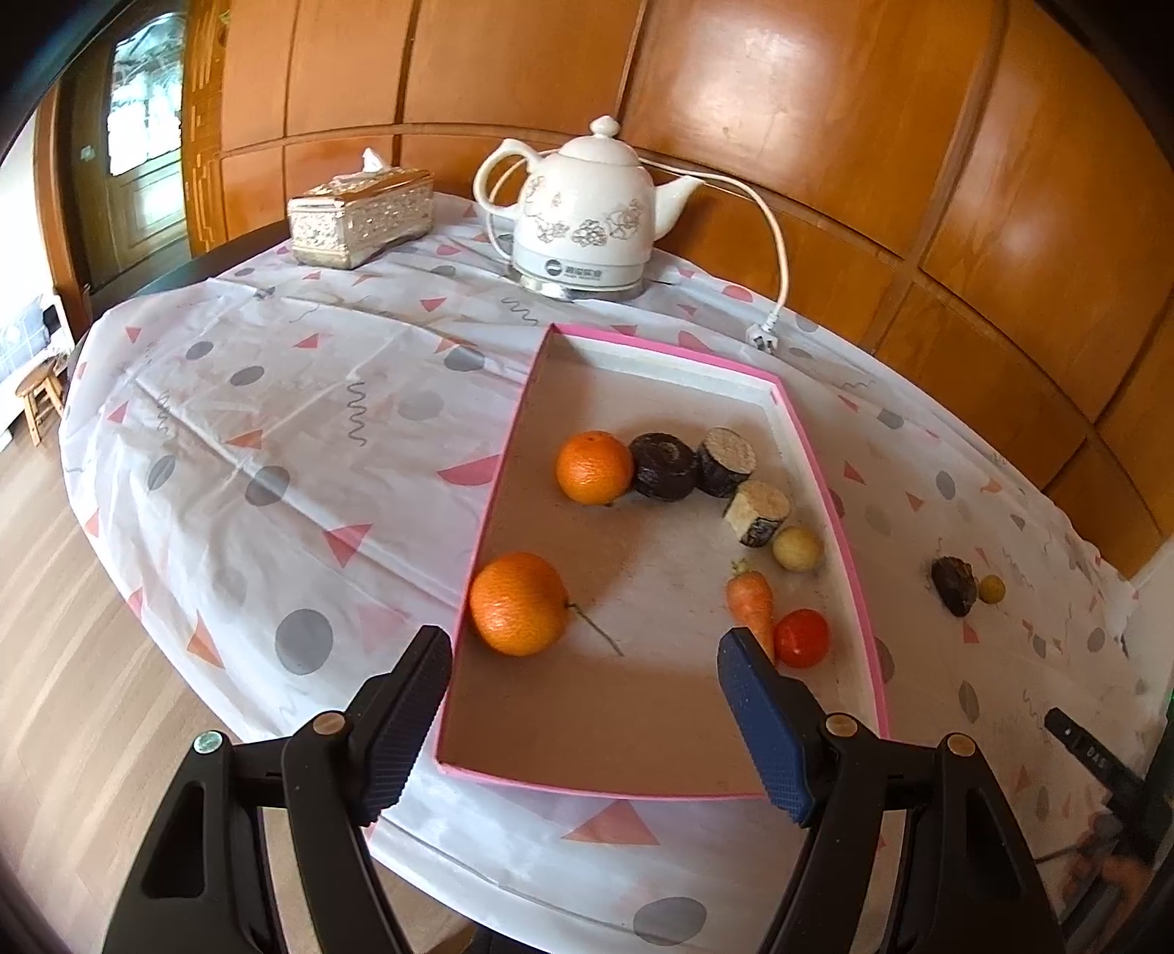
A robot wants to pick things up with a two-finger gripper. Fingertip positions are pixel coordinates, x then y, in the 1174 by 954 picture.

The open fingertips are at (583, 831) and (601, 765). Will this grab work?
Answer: Yes

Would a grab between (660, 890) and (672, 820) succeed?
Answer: No

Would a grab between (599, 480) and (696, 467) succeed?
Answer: No

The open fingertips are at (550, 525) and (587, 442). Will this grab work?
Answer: Yes

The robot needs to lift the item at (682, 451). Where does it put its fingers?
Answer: [[618, 429], [628, 540]]

